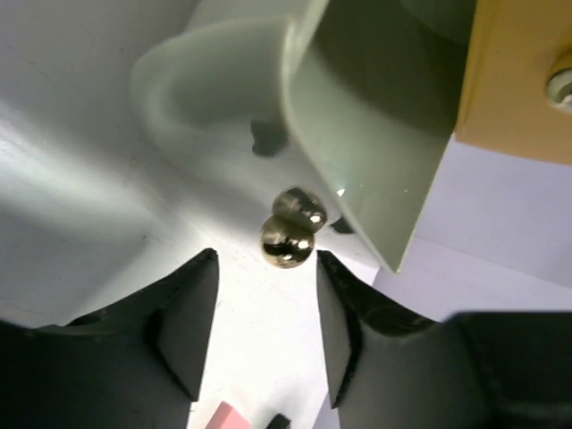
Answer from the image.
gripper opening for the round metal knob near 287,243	2.2 centimeters
